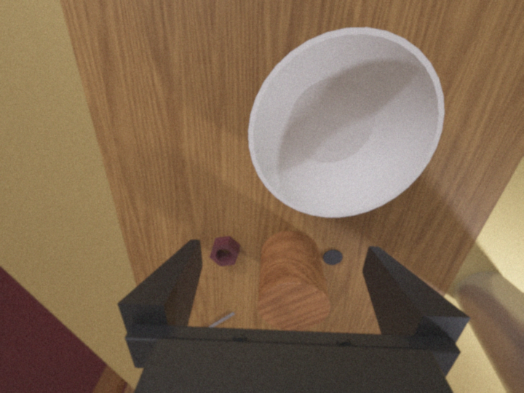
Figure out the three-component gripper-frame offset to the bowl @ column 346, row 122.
Right by 4.9cm / up by 4.8cm / forward by 9.5cm
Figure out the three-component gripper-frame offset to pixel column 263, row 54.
Left by 1.3cm / up by 9.2cm / forward by 9.8cm
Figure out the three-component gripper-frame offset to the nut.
Left by 5.1cm / down by 8.6cm / forward by 9.9cm
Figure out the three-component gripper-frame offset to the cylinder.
Right by 1.1cm / down by 5.8cm / forward by 3.8cm
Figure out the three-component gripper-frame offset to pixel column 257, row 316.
Left by 2.0cm / down by 18.6cm / forward by 10.7cm
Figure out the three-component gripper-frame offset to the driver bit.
Left by 6.1cm / down by 18.9cm / forward by 10.5cm
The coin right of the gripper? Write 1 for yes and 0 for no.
1
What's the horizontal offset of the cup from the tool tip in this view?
Right by 18.9cm
